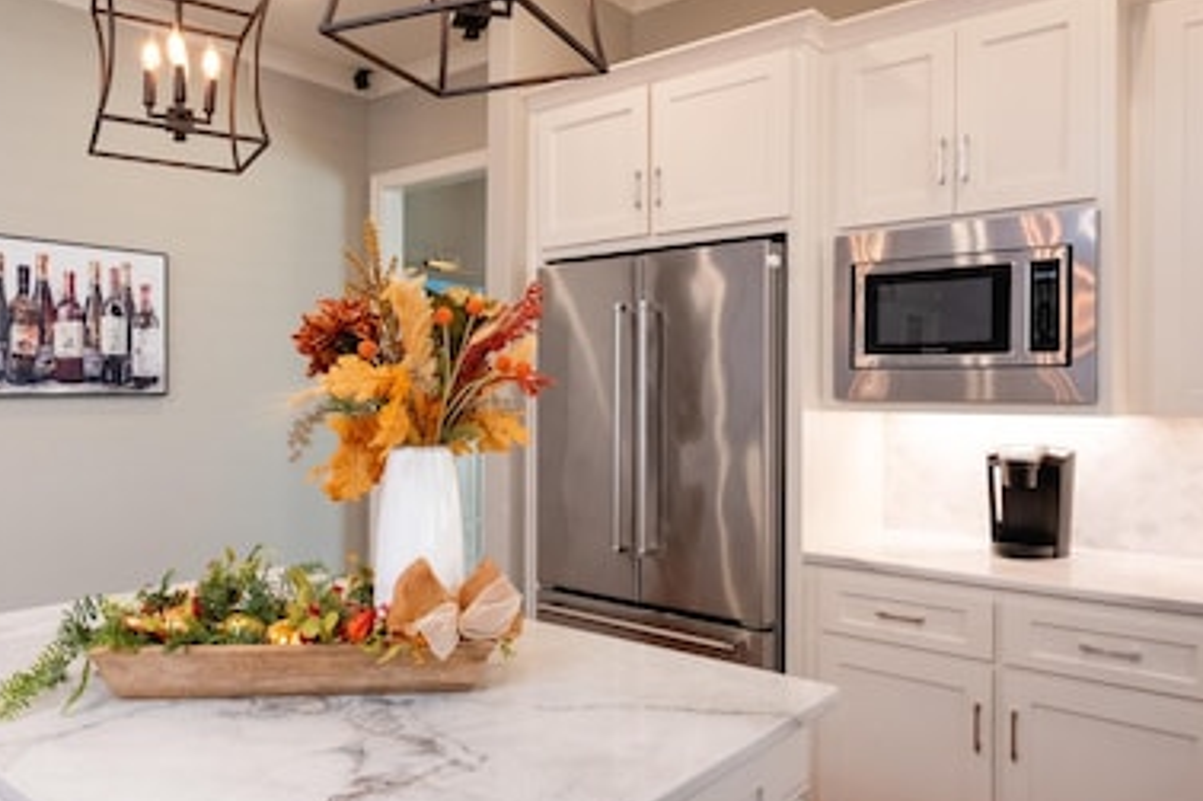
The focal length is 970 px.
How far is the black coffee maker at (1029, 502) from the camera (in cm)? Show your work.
Edges: (1029, 448), (1029, 559)
Real span ≈ 30.3 cm
Span in the image = 559 - 448 = 111 px
Distance = focal length * real span / span in the image = 970 * 30.3 / 111 = 264.8 cm
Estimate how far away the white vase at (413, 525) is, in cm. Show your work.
Edges: (431, 446), (443, 585)
Real span ≈ 21.8 cm
Span in the image = sqrt((443 - 431)^2 + (585 - 446)^2) = 140 px
Distance = focal length * real span / span in the image = 970 * 21.8 / 140 = 151.0 cm
